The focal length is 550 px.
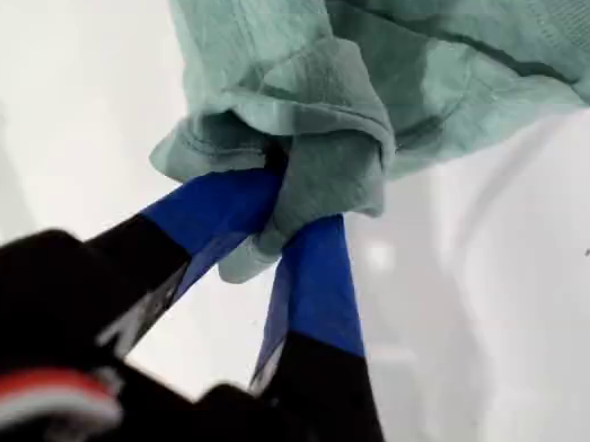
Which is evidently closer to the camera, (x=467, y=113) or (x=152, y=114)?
(x=467, y=113)

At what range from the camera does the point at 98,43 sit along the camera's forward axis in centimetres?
26.9

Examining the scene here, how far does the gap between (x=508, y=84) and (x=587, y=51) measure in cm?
2.5

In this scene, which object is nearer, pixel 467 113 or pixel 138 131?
pixel 467 113

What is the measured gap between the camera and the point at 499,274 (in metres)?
0.235

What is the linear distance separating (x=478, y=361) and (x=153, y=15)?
8.47 inches

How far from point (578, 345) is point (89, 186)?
0.826 ft

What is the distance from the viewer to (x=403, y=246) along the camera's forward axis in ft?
0.805

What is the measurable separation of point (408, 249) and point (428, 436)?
10.0 centimetres

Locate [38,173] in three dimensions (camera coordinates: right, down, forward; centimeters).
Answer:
(-14.6, -2.7, 31.7)

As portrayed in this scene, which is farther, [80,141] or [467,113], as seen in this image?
[80,141]

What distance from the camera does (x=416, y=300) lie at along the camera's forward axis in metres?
0.253

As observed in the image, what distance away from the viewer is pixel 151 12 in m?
0.251

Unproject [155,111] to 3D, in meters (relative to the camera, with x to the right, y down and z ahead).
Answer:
(-0.068, -0.054, 0.270)

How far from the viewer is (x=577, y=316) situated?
0.751 ft

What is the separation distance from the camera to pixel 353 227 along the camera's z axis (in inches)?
9.79

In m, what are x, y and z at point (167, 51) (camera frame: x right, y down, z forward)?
(-0.059, -0.079, 0.256)

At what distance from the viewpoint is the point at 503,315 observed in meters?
0.240

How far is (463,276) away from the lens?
0.788 ft

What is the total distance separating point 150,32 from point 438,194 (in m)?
0.149

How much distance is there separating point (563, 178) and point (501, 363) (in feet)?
0.289
